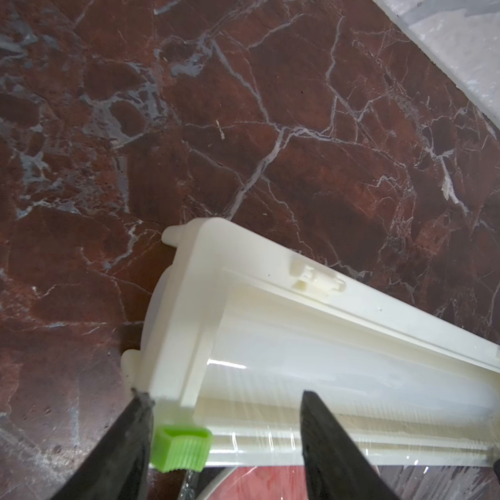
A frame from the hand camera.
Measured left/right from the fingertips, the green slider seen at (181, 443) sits 1.6 cm left.
